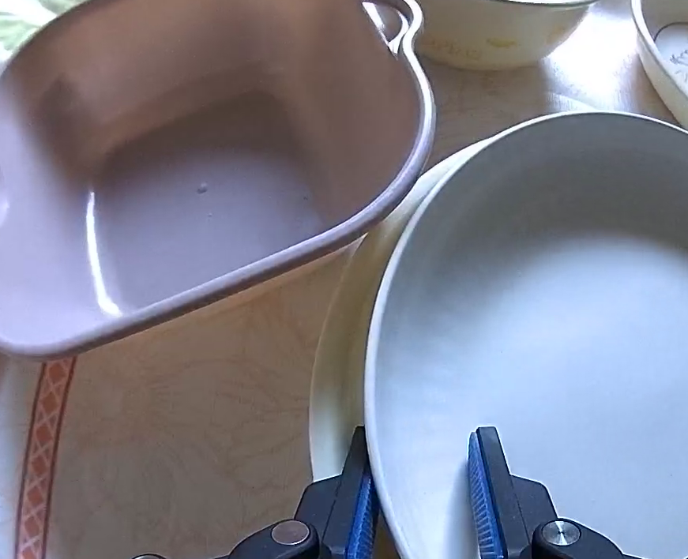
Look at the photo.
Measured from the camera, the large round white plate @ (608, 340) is 13.4 centimeters away.
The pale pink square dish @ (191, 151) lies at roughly 19.2 centimeters from the camera.
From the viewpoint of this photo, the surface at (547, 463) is 12.0 centimeters away.
